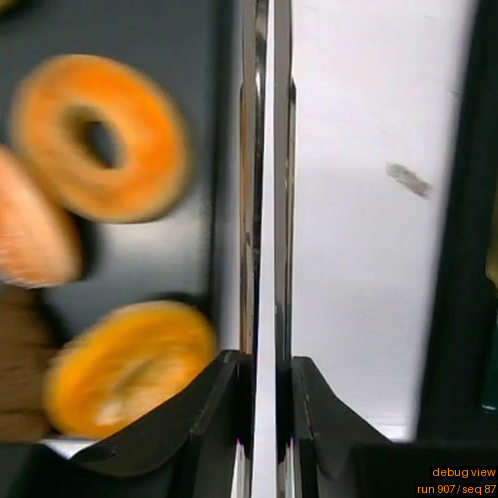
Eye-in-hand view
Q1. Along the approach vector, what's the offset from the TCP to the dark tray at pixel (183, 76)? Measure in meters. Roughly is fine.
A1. 0.21

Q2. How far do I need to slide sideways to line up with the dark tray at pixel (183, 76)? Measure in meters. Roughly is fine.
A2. 0.06 to the left

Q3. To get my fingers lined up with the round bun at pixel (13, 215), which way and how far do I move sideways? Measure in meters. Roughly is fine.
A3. 0.13 to the left

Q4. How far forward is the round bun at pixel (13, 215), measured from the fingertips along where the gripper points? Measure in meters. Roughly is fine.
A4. 0.11

